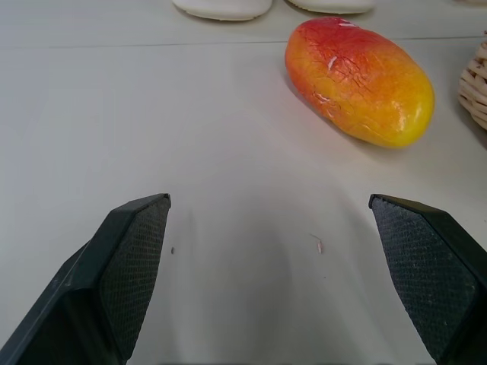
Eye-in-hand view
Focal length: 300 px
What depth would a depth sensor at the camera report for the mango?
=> 15.7 centimeters
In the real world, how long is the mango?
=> 9.4 centimeters
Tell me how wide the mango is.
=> 5.6 centimeters
